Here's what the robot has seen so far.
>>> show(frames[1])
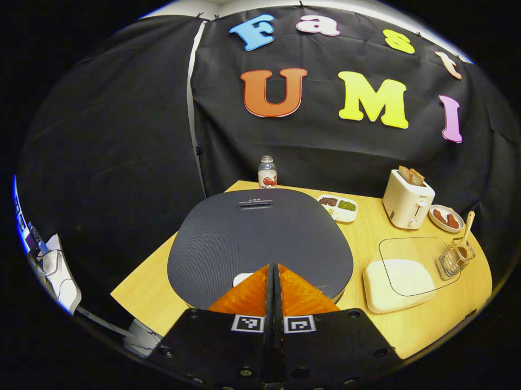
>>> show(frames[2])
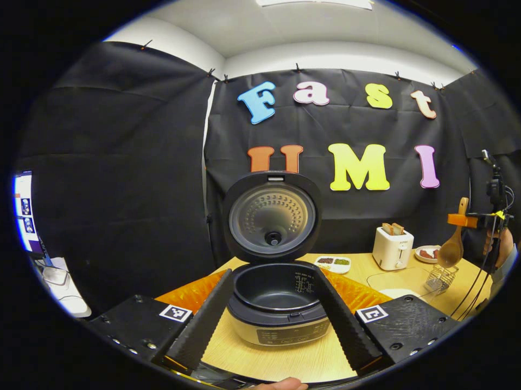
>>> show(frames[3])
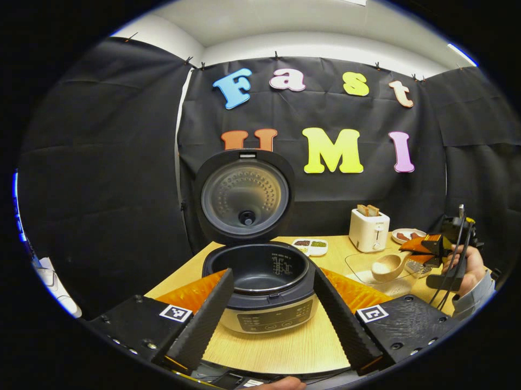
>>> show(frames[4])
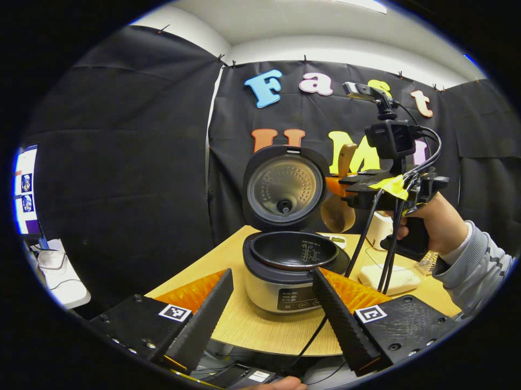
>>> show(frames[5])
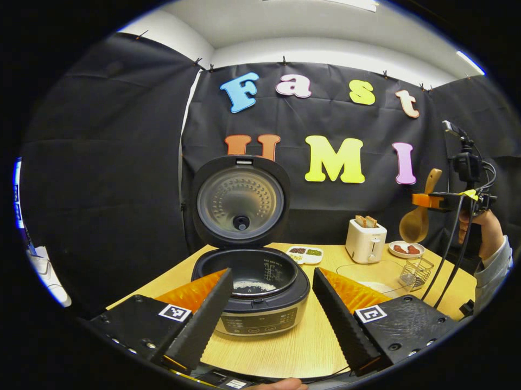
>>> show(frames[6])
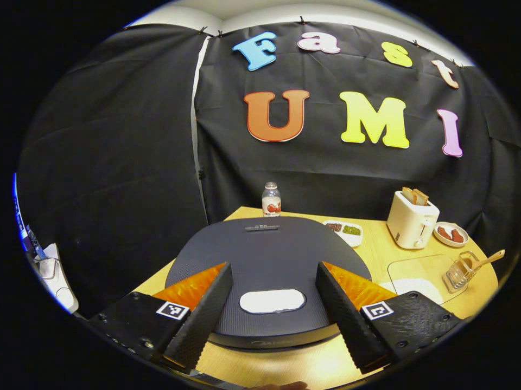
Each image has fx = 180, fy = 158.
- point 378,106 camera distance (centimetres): 57
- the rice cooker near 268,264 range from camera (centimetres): 17
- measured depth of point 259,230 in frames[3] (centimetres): 41
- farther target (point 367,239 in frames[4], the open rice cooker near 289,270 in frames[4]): point 367,239 in frames[4]
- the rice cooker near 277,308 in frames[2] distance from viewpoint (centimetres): 23
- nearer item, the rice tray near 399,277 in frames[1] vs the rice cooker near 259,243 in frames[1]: rice cooker
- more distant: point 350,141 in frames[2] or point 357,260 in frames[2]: point 350,141 in frames[2]
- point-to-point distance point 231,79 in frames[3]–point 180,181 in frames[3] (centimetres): 84
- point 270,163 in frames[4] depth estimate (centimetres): 40
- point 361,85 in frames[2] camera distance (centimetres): 79
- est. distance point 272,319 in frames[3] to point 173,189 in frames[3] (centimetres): 94
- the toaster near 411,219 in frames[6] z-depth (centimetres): 36
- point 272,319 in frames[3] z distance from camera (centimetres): 21
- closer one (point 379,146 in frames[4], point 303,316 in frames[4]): point 379,146 in frames[4]
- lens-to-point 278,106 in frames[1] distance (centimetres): 70
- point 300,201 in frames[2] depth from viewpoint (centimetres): 37
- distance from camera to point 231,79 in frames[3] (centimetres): 91
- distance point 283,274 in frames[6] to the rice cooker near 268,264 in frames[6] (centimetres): 2
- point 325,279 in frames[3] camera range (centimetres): 12
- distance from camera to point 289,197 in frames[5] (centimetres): 39
